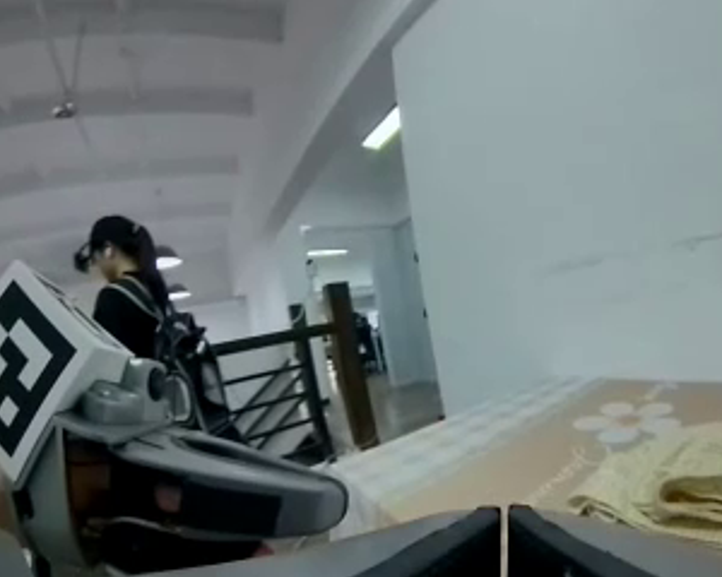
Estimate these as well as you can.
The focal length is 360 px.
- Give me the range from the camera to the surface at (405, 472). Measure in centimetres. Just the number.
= 50.8
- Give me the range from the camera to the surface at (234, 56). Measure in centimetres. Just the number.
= 352.7
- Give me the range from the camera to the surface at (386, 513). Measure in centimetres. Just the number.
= 40.6
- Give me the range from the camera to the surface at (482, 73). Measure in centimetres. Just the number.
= 100.6
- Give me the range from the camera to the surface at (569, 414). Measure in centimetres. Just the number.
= 54.3
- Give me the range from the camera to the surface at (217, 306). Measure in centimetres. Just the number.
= 576.0
